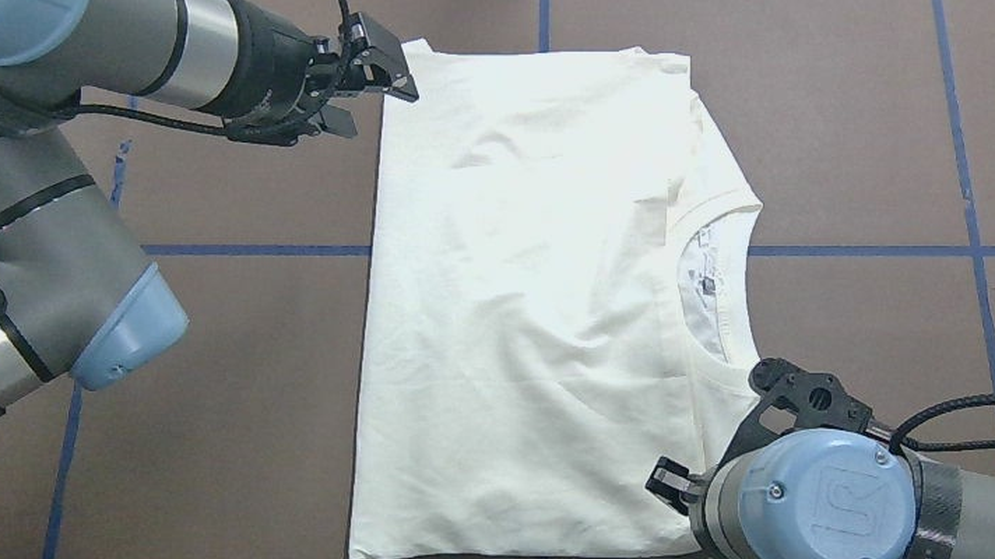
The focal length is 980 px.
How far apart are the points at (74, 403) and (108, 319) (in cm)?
32.4
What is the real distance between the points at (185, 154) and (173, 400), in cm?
25.0
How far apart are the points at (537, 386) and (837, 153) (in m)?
0.376
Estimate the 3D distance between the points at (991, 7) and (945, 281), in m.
0.321
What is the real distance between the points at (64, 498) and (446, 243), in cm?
38.6
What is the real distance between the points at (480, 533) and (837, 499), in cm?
39.0
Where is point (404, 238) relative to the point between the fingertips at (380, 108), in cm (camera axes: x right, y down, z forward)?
-0.1, 8.6, 11.9
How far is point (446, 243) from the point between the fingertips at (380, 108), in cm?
15.0
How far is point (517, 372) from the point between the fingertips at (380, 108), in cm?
24.3
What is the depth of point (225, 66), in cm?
58.1
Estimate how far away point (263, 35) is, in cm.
60.9
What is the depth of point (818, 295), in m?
0.887
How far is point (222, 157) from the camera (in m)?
0.931
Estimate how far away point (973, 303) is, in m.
0.888
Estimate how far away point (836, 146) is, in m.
0.939
